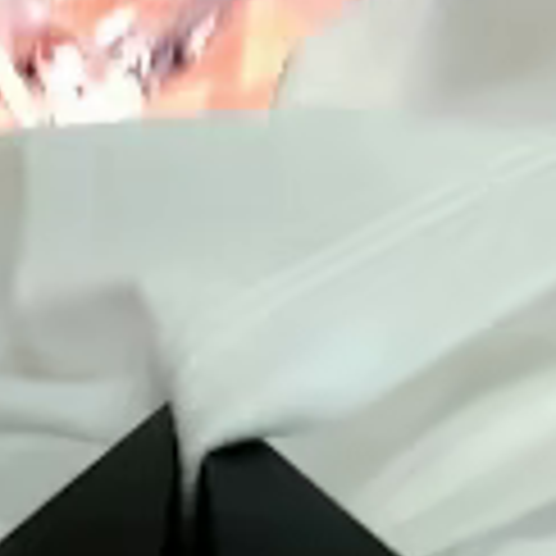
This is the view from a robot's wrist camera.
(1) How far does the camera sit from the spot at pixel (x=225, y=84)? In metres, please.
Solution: around 0.502 m
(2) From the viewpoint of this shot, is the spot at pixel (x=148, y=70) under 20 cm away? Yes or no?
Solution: no
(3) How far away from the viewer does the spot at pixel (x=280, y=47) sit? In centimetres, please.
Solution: around 51.3 cm
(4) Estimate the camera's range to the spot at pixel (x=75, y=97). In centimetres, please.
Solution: around 48.0 cm
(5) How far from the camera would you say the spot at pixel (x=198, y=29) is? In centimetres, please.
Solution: around 50.3 cm
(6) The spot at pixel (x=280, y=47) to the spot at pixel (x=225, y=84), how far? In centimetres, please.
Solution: around 3.3 cm
